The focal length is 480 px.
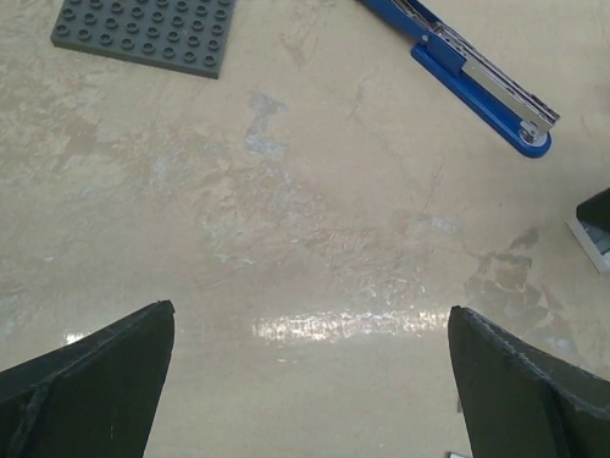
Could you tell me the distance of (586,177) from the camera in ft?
1.367

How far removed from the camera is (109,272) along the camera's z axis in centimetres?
33.2

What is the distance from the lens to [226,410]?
1.027ft

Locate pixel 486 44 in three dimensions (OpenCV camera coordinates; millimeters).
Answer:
(176, -179, 451)

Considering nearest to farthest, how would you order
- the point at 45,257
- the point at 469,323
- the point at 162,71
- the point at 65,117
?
the point at 469,323
the point at 45,257
the point at 65,117
the point at 162,71

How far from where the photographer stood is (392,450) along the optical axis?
0.318 metres

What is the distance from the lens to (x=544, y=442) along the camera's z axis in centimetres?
7.9

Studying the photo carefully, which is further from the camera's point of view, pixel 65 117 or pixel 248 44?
pixel 248 44

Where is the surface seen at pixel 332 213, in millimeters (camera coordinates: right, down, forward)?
(22, -12, 370)

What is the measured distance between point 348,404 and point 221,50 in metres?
0.293

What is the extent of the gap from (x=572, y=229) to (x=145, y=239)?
347 millimetres

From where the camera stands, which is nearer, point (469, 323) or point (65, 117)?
point (469, 323)

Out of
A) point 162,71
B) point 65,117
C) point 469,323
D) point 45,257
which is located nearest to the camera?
point 469,323

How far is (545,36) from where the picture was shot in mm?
468

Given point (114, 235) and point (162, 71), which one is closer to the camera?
point (114, 235)

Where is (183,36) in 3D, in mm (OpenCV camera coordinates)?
(-98, -156, 394)

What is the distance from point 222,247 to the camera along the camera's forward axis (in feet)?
1.145

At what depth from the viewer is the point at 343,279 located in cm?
35.4

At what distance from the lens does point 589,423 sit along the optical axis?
0.065 metres

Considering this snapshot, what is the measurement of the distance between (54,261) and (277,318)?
0.508 ft

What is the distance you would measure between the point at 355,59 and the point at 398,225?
0.518ft

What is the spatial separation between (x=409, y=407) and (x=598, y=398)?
27.4 centimetres

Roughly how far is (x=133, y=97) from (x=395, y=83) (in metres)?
0.219
